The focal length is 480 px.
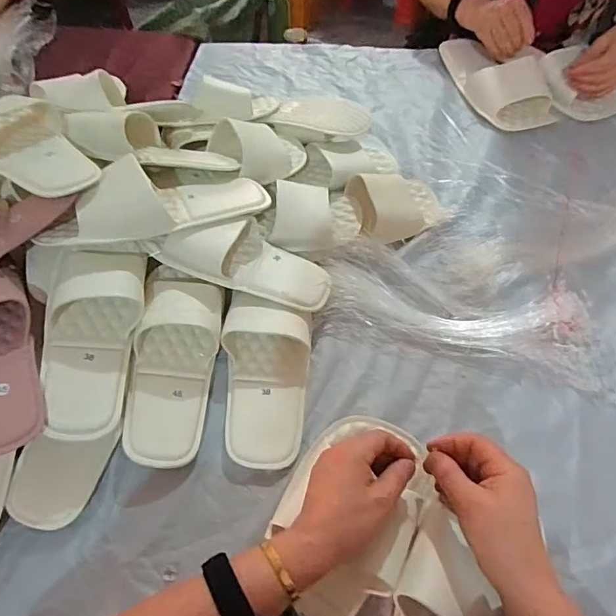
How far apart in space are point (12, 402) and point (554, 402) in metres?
0.554

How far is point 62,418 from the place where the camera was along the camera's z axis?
17.53 inches

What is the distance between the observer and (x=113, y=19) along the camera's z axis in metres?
1.190

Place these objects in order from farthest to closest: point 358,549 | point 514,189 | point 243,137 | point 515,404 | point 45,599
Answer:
1. point 514,189
2. point 243,137
3. point 515,404
4. point 45,599
5. point 358,549

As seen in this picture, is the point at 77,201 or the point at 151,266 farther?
the point at 151,266

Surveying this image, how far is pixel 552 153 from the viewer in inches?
29.96

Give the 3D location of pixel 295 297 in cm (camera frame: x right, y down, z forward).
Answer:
(-1.5, -1.3, 55.8)

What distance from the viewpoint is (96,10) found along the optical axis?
116.4cm

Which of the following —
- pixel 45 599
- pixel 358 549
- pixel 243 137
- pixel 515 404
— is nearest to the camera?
pixel 358 549

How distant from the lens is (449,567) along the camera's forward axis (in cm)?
41.9

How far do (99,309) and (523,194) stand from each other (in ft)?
1.960

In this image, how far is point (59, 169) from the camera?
49.2cm

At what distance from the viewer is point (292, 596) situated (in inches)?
14.29

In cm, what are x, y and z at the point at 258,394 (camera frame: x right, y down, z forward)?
(-5.6, 9.5, 52.9)

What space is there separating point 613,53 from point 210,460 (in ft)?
2.656

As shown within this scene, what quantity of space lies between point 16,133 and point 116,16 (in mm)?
867

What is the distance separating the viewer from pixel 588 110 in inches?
31.56

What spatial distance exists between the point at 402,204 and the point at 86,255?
0.412m

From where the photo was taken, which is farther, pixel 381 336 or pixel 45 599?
pixel 381 336

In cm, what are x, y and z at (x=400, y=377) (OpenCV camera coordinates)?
(10.3, 7.7, 55.5)

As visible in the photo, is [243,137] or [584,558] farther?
[243,137]

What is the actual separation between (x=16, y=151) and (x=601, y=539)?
2.338 feet

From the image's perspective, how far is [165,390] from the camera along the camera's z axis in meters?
0.506
